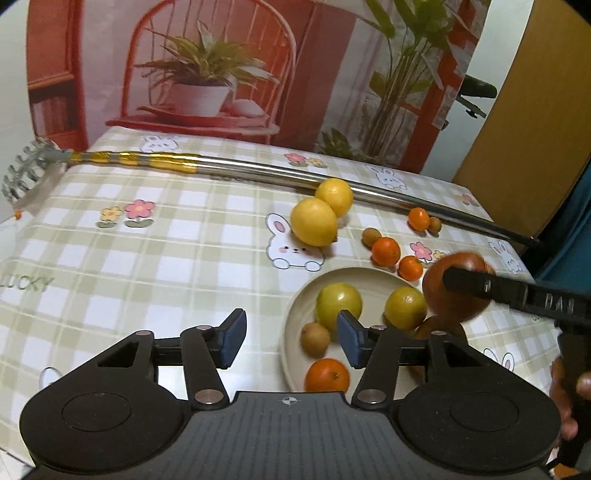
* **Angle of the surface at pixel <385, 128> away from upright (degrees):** 1°
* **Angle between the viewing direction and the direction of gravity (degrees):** 47°
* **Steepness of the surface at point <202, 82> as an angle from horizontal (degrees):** 89°
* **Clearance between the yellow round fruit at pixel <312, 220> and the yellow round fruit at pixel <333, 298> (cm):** 8.1 centimeters
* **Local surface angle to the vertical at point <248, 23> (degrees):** 1°
